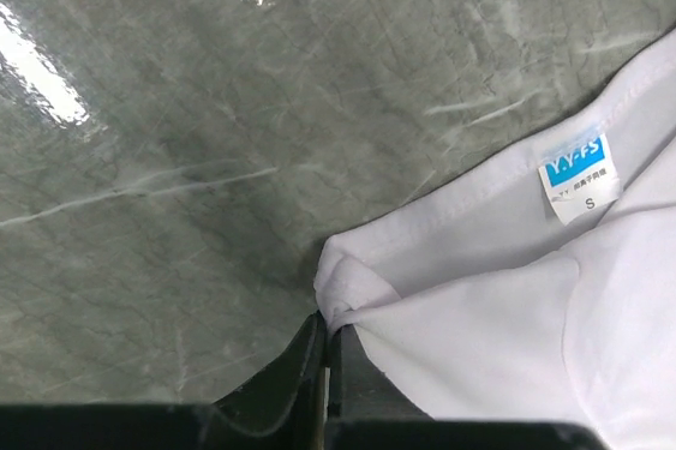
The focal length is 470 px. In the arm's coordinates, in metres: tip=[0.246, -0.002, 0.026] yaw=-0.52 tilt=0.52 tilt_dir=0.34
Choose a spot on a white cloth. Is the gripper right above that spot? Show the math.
White cloth: at (498, 311)
Going straight down, the gripper lands at: (320, 306)
Error right in the picture ≈ 0.072 m
Error up in the picture ≈ -0.015 m
Picture right, in the arm's axes = (cos(yaw), sin(yaw)) = (cos(-0.52), sin(-0.52)) = (0.868, -0.497)
Picture up, in the arm's axes = (-sin(yaw), cos(yaw)) = (0.497, 0.868)
Move = error right × picture right + error up × picture up = 0.072 × (0.868, -0.497) + (-0.015) × (0.497, 0.868) = (0.055, -0.049) m
Goal = tip + move = (0.246, -0.002) + (0.055, -0.049) = (0.301, -0.051) m
Distance to move = √(0.055² + (-0.049)²) = 0.074 m
Lined up (within 0.02 m)? 0.074 ≥ 0.02, so no
